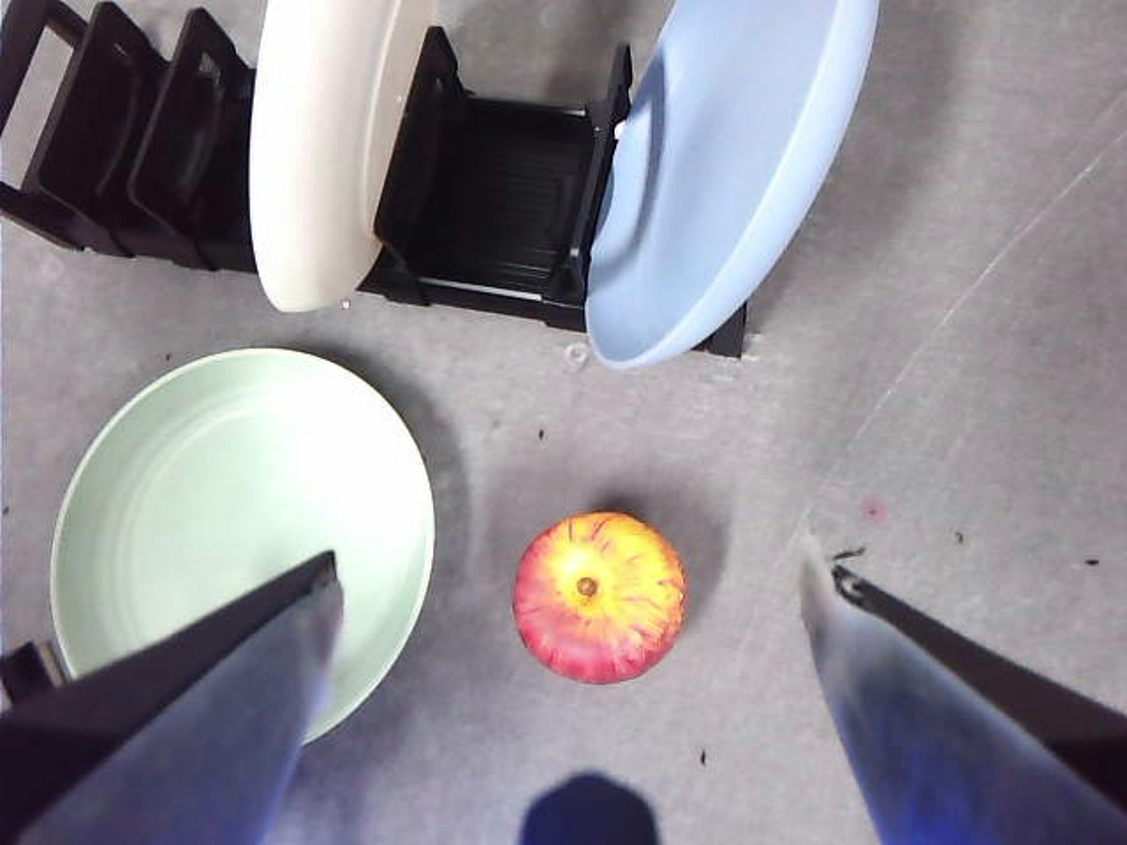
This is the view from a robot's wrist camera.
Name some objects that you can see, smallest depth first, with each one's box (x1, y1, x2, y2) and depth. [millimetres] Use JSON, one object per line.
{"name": "light blue plate", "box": [586, 0, 879, 368], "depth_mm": 309}
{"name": "red and yellow apple", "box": [514, 512, 687, 683], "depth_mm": 314}
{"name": "light green plate", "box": [51, 350, 435, 741], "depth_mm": 416}
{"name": "black dish rack", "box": [0, 0, 747, 357], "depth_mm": 419}

